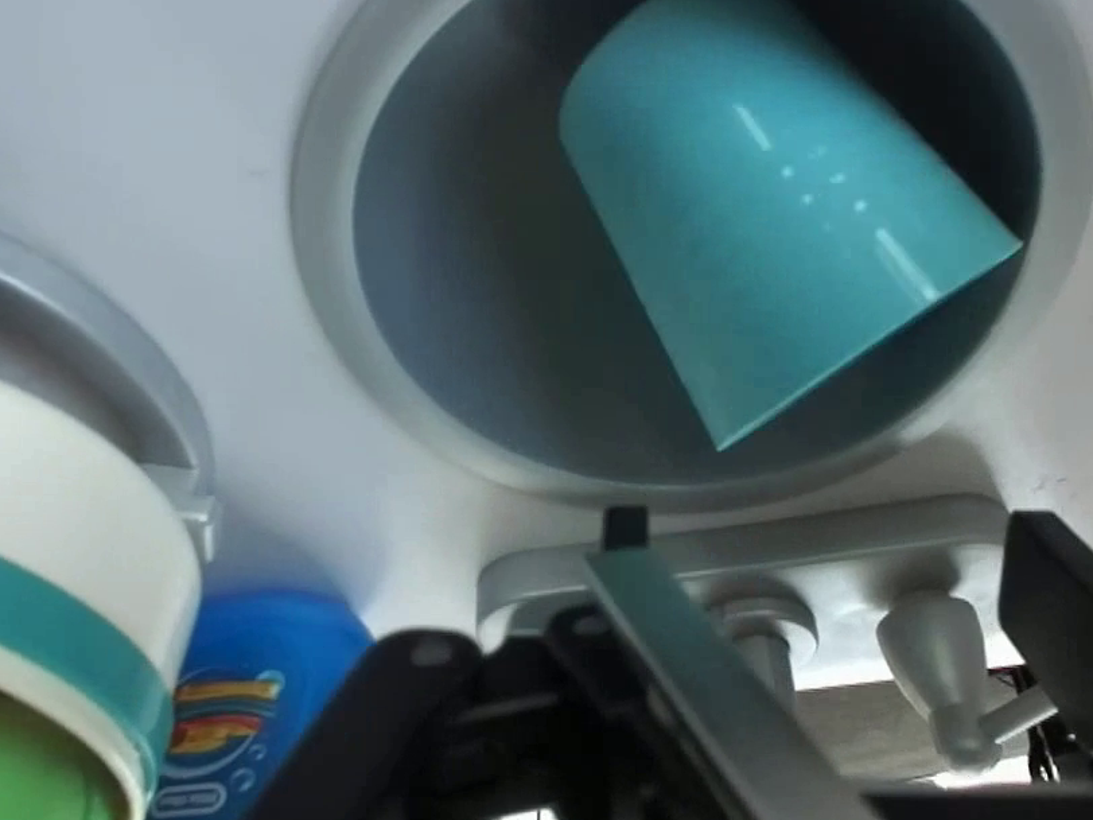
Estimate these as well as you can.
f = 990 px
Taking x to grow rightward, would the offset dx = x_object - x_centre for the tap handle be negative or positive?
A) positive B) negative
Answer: A
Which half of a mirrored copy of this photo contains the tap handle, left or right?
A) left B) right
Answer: A
